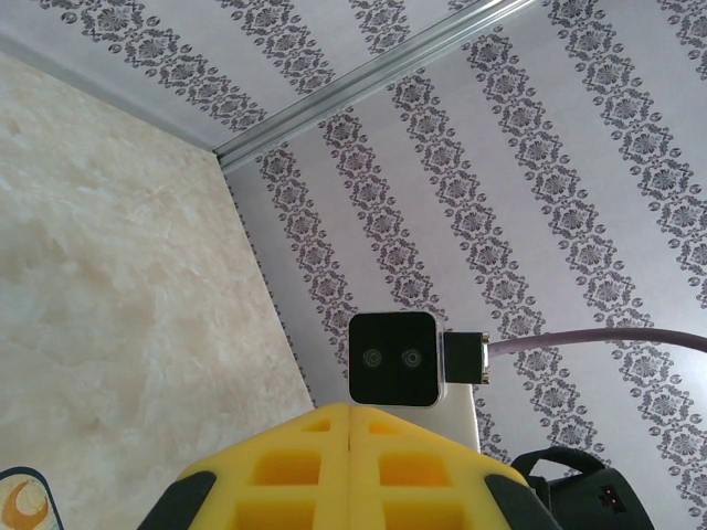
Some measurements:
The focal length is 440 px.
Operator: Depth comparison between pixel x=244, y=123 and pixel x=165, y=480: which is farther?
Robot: pixel x=244, y=123
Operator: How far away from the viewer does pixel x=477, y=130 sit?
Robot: 69.8 centimetres
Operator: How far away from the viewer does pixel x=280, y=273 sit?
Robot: 78.0 centimetres
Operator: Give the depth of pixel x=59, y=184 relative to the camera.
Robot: 38.6 centimetres
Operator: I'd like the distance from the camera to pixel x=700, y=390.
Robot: 61.0 centimetres
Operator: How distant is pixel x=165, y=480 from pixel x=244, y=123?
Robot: 57.8 centimetres
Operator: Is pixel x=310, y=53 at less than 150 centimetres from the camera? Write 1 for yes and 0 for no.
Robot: 1
